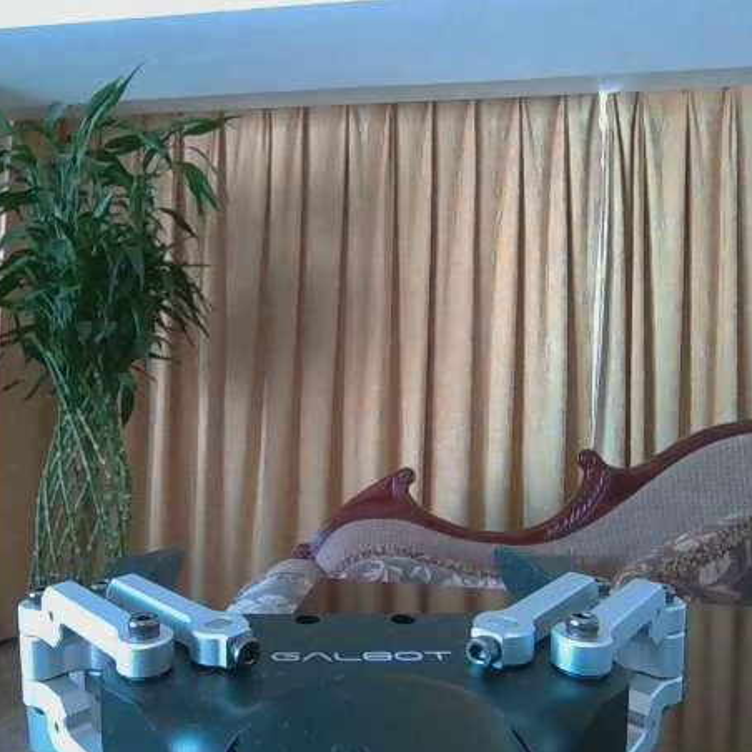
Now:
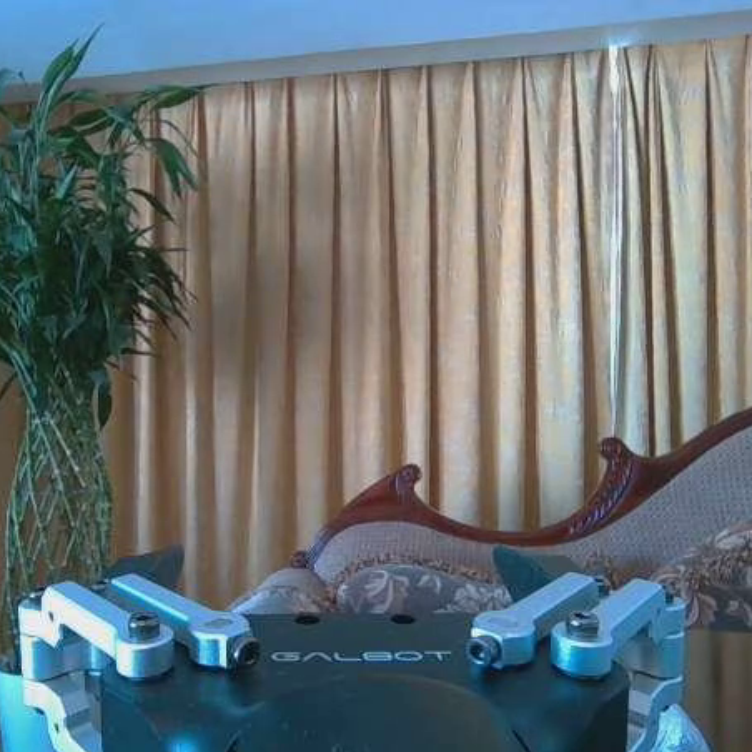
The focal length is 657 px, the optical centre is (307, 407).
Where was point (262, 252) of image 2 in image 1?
[274, 267]
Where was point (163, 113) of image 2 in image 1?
[190, 140]
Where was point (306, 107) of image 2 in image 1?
[320, 136]
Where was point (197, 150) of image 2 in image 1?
[217, 172]
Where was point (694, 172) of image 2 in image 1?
[674, 209]
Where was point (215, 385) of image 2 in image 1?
[226, 389]
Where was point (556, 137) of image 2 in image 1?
[549, 171]
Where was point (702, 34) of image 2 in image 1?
[684, 85]
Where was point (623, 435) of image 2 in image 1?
[600, 447]
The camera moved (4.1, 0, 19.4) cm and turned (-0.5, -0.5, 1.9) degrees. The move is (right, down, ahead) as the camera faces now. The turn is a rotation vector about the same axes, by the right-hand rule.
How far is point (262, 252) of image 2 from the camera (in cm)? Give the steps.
Same point in image 1: (274, 267)
Lens distortion: small
With the camera's turn undone = (274, 267) rotated by (0.5, 0.5, -1.9) degrees = (275, 262)
Parallax in x = 275 − 262 = 13 px
Pixels from centre = 275 − 307 = -32 px
Depth = (focal length × move right − pixels from centre × move ahead) / parallax = (657 × 4.1 − (-32) × 19.4) / 13 = (2693.7 − (-620.8)) / 13 = 3314.5 / 13 = 255.0 cm
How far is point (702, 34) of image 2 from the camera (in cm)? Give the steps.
Same point in image 1: (684, 85)
Lens distortion: small
With the camera's turn undone = (684, 85) rotated by (0.5, 0.5, -1.9) degrees = (682, 64)
Parallax in y = 64 − 34 = 30 px
Pixels from centre = 64 − 407 = -343 px
Depth = (focal length × move down − pixels from centre × move ahead) / parallax = (657 × 0 − (-343) × 19.4) / 30 = (0 − (-6654.2)) / 30 = 6654.2 / 30 = 221.8 cm
